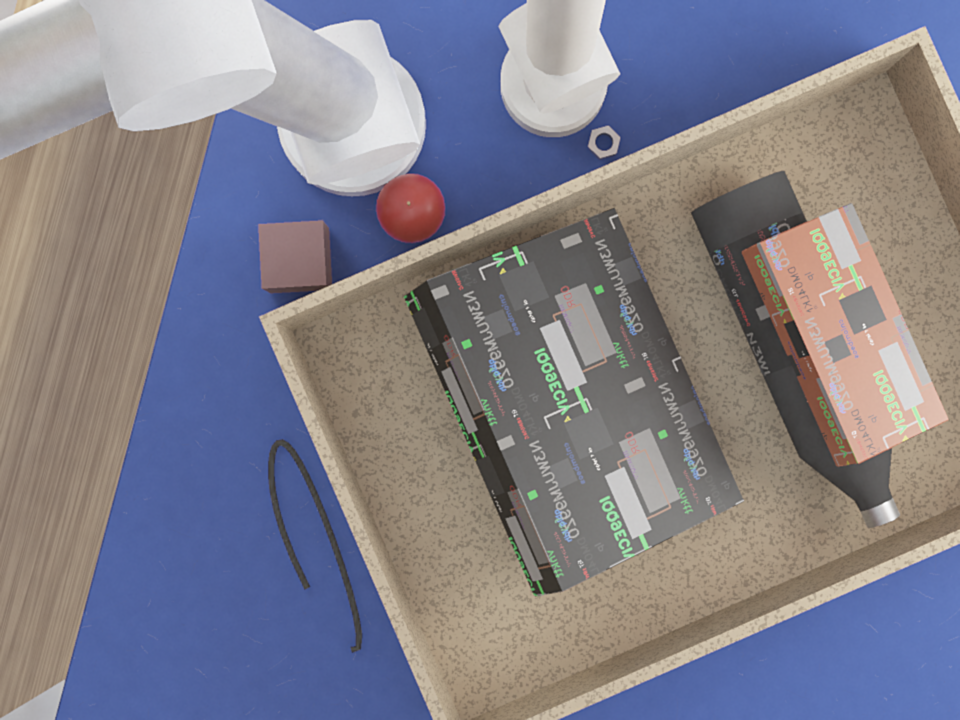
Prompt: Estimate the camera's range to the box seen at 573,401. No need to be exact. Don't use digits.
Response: one hundred forty-one centimetres

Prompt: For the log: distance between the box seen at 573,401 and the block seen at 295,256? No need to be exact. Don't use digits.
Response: twenty-seven centimetres

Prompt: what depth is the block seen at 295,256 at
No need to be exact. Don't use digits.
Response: one hundred forty-six centimetres

